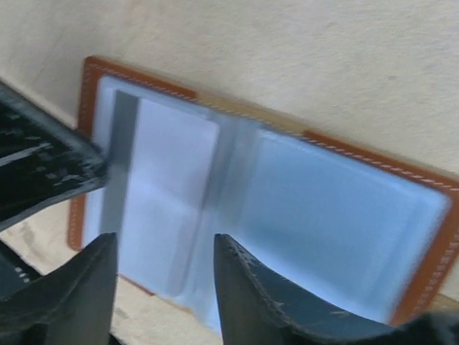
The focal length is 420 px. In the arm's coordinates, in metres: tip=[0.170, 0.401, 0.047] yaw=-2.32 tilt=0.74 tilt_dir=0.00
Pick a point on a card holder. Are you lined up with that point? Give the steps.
Card holder: pixel (350, 218)
Spot straight below the gripper: (203, 218)
Gap right in the image ≈ 0.056 m
Gap up in the image ≈ 0.014 m
Image right, in the arm's axes = (cos(yaw), sin(yaw)) = (cos(-2.32), sin(-2.32)) = (-0.681, -0.732)
Image up, in the arm's axes = (-sin(yaw), cos(yaw)) = (0.732, -0.681)
Move = gap right × image right + gap up × image up = 0.056 × (-0.681, -0.732) + 0.014 × (0.732, -0.681) = (-0.028, -0.051) m
New position = tip + move = (0.170, 0.401) + (-0.028, -0.051) = (0.142, 0.350) m
Length of the move = √((-0.028)² + (-0.051)²) = 0.058 m
Lined up (within 0.02 m)? 0.058 ≥ 0.02, so no
